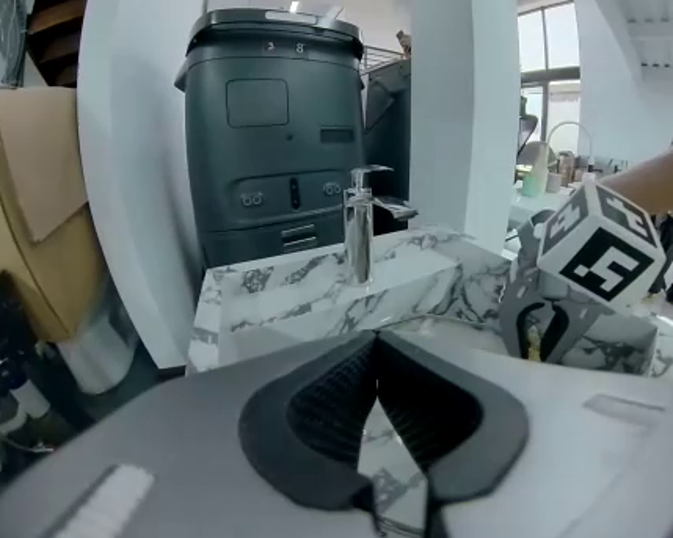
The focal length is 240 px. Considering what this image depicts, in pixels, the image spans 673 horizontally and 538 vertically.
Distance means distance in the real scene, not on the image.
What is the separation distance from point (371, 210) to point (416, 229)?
0.570 feet

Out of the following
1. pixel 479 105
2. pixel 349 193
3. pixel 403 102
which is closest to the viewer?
pixel 349 193

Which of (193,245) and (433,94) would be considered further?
(193,245)

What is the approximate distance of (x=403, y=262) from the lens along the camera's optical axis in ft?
1.376

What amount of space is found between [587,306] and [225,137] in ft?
2.413

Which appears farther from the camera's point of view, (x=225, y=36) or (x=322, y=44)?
(x=322, y=44)

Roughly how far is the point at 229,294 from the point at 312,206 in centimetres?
41.2

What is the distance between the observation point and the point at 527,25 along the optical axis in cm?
232.4

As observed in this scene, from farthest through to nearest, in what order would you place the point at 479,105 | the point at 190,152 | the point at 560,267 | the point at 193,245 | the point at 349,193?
1. the point at 193,245
2. the point at 190,152
3. the point at 479,105
4. the point at 349,193
5. the point at 560,267

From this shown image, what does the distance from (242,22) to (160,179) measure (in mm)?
535

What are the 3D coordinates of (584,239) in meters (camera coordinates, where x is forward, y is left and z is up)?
(0.103, -0.158, 0.011)

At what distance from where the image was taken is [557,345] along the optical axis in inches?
7.03

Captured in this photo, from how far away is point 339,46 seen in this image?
19.51 inches

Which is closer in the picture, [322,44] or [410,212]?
[410,212]

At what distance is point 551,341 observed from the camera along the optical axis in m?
0.186

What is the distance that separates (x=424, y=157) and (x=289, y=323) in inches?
21.89

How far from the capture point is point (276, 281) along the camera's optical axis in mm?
376

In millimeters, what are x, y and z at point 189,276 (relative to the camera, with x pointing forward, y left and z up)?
(879, 568, -47)

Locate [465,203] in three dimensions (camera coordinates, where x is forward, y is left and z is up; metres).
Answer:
(0.490, -0.304, 0.150)

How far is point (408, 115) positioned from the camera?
75.7 cm

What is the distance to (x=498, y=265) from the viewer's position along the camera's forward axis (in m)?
0.335

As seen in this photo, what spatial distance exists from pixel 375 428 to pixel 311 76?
2.531 ft

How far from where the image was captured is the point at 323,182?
0.666 meters
